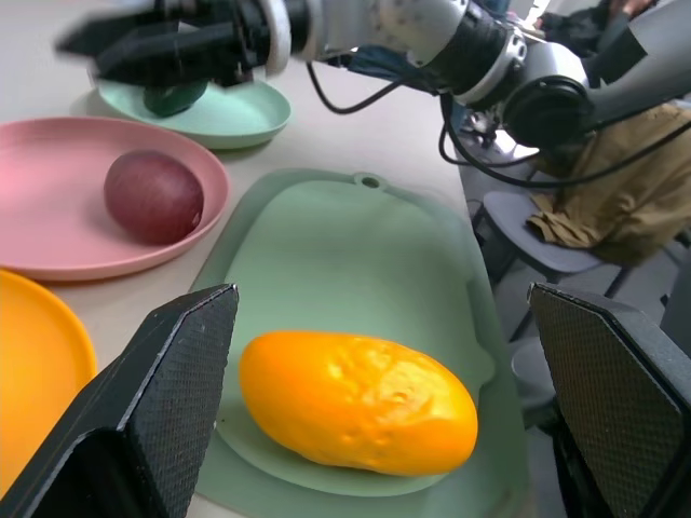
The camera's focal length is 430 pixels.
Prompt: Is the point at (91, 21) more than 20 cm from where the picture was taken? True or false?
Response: True

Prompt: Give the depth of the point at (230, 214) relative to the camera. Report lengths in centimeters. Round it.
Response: Its depth is about 33 cm.

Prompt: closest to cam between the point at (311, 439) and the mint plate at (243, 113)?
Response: The point at (311, 439) sits closer.

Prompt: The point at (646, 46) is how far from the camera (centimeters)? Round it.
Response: Roughly 30 cm.

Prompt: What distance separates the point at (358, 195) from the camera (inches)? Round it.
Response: The point at (358, 195) sits about 16 in away.

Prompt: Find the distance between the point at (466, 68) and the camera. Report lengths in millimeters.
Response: Approximately 307 mm.

